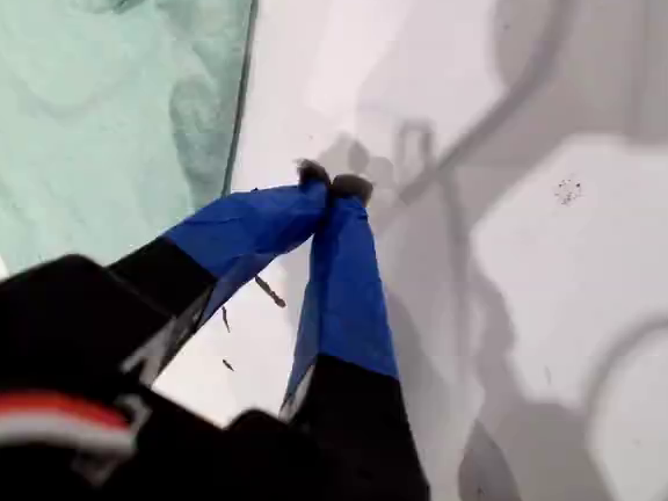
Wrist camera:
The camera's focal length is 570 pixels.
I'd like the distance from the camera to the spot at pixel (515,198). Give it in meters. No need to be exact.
0.16 meters.
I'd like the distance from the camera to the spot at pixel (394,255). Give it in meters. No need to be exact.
0.19 meters.
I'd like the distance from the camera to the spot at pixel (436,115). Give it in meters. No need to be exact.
0.17 meters.
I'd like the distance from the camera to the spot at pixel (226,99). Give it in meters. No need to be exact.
0.21 meters.
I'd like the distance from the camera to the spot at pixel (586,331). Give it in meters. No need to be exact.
0.16 meters.
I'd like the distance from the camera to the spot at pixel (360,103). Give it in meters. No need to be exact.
0.19 meters.
